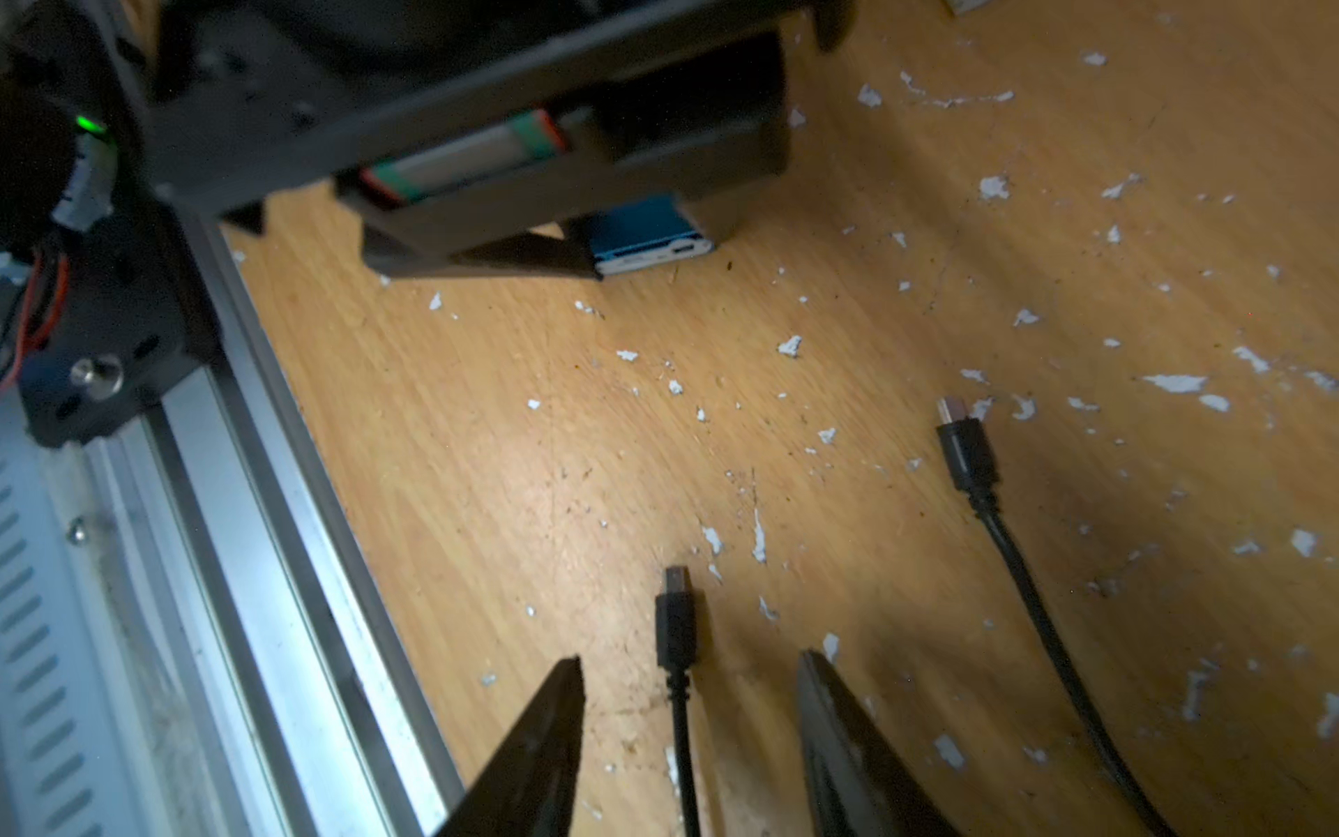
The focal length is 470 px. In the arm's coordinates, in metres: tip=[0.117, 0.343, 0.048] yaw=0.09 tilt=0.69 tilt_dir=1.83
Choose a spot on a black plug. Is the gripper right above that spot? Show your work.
Black plug: at (674, 623)
Where the gripper would land: (699, 637)
Error right in the image ≈ -0.007 m
Error up in the image ≈ 0.004 m
Image right, in the arm's axes = (cos(yaw), sin(yaw)) = (cos(0.09), sin(0.09)) = (0.996, 0.090)
Image up, in the arm's axes = (-sin(yaw), cos(yaw)) = (-0.090, 0.996)
Move = error right × image right + error up × image up = -0.007 × (0.996, 0.090) + 0.004 × (-0.090, 0.996) = (-0.007, 0.003) m
Target = tip + move = (0.117, 0.343) + (-0.007, 0.003) = (0.110, 0.346) m
Length of the move = √((-0.007)² + 0.003²) = 0.008 m
Lined up (within 0.02 m)? 0.008 < 0.02, so yes
